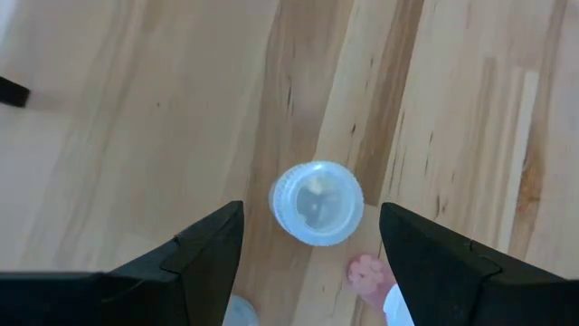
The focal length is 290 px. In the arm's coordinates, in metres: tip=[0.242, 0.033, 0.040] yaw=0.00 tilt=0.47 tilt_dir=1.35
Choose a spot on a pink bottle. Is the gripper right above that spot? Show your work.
Pink bottle: pixel (366, 269)
Where the gripper would land: (298, 209)
Error right in the image ≈ 0.039 m
Error up in the image ≈ -0.034 m
Image right, in the arm's axes = (cos(yaw), sin(yaw)) = (cos(0.00), sin(0.00)) = (1.000, 0.000)
Image up, in the arm's axes = (-sin(yaw), cos(yaw)) = (0.000, 1.000)
Move = error right × image right + error up × image up = 0.039 × (1.000, 0.000) + (-0.034) × (0.000, 1.000) = (0.039, -0.034) m
Goal = tip + move = (0.242, 0.033) + (0.039, -0.034) = (0.281, -0.001) m
Distance to move = √(0.039² + (-0.034)²) = 0.052 m
Lined up (within 0.02 m)? 0.052 ≥ 0.02, so no
